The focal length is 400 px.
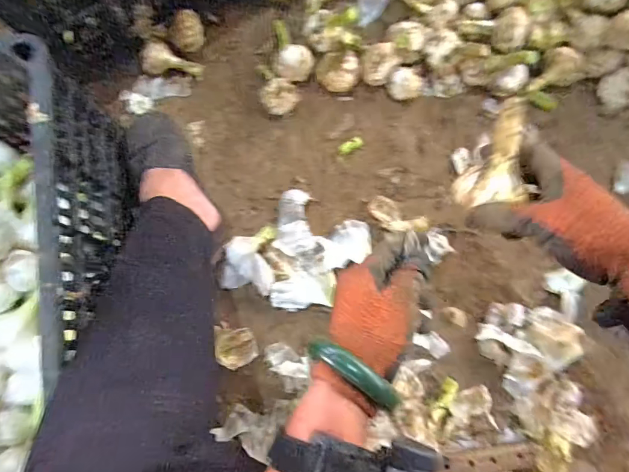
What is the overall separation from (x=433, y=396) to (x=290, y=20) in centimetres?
56.2

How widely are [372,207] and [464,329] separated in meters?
0.204

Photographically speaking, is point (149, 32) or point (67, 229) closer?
point (67, 229)

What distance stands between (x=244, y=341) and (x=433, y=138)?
38.9 centimetres

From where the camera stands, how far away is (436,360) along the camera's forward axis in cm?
53.6

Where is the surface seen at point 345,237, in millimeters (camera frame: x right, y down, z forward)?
(43, 2, 559)

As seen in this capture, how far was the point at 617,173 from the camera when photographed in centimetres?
57.0

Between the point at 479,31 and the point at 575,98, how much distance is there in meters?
0.192

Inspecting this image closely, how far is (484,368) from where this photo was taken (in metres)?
0.537

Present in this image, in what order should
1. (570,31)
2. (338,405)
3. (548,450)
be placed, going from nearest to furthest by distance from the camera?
1. (338,405)
2. (548,450)
3. (570,31)

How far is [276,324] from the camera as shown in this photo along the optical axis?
570 mm

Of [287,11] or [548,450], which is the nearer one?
[548,450]

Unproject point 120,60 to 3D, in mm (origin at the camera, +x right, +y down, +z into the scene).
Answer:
(-276, -250, 575)

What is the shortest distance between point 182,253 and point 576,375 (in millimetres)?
565

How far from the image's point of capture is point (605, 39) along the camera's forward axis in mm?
530

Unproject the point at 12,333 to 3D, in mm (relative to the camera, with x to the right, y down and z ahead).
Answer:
(-313, 101, 422)

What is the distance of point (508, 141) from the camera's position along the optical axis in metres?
0.326

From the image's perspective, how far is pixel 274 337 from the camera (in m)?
0.565

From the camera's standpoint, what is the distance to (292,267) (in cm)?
56.0

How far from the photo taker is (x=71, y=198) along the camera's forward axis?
406mm

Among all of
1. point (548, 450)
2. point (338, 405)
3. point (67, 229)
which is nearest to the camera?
point (338, 405)

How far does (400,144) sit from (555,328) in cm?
32.3

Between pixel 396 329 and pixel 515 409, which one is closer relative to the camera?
pixel 396 329
